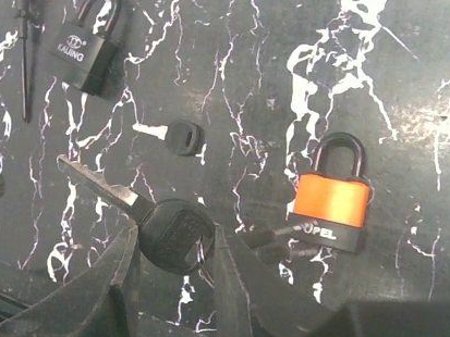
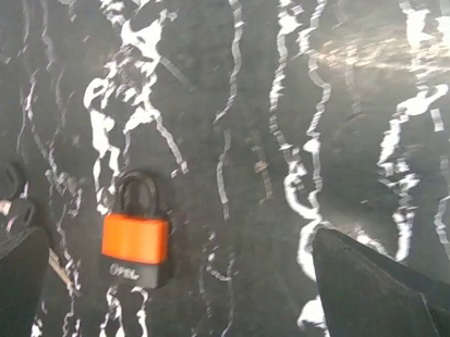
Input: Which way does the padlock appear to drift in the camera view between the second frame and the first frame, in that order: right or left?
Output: Right.
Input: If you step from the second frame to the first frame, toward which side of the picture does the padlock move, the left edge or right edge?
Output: Right edge.
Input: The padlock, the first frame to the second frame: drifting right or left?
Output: Left.
